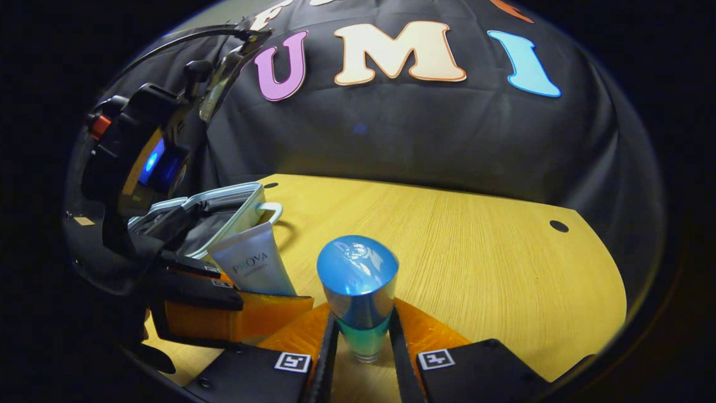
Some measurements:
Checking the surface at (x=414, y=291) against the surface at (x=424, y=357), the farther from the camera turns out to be the surface at (x=414, y=291).
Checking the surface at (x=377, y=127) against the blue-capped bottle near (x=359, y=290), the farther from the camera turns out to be the surface at (x=377, y=127).
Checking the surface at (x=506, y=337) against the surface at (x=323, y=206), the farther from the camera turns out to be the surface at (x=323, y=206).
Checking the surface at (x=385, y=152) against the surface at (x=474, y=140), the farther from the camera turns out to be the surface at (x=385, y=152).
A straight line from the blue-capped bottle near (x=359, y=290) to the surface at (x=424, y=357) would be 0.046 m long.
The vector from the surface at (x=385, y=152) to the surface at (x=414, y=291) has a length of 0.453 m.
